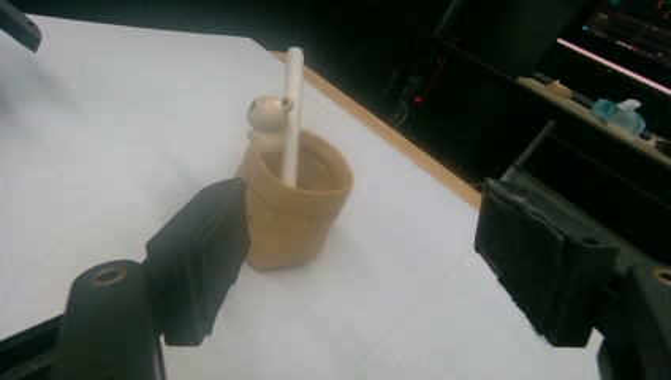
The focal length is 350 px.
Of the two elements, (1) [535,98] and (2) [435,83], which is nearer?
(1) [535,98]

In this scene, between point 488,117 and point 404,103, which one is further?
point 404,103

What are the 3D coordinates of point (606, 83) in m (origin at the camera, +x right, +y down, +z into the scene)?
(1.083, -0.424, 1.358)

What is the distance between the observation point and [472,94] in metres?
1.699

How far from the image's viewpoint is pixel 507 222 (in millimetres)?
83

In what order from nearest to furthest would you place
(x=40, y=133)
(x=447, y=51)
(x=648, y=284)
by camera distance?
(x=648, y=284) → (x=40, y=133) → (x=447, y=51)

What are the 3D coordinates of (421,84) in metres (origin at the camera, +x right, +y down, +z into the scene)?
(0.506, -0.612, 2.002)

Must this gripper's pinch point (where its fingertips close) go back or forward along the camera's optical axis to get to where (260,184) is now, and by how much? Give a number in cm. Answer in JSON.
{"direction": "forward", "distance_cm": 9.4}

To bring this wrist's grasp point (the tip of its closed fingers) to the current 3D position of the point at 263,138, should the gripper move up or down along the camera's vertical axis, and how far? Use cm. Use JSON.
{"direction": "up", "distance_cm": 3.9}

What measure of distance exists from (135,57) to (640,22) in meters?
1.665

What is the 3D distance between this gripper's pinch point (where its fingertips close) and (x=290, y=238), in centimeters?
11.7

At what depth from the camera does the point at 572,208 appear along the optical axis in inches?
58.70

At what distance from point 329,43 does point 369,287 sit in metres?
1.346

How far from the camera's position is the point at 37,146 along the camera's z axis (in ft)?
0.831

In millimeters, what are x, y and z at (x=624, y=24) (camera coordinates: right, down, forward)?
(1086, -620, 1284)

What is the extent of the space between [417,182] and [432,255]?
0.414 ft

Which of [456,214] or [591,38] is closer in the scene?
[456,214]

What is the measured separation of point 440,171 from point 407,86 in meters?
1.579

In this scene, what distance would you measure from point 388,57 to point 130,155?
1525mm

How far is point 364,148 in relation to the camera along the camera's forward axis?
0.453m

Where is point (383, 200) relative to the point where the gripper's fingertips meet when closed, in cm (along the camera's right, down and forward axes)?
(4.4, 0.5, 26.0)

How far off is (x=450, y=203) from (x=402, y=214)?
9.1 cm

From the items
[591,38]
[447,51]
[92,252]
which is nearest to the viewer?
[92,252]

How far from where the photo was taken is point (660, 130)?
4.268ft

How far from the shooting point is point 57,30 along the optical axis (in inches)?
15.38

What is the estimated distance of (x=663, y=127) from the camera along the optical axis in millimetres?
1295

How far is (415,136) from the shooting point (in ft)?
6.795
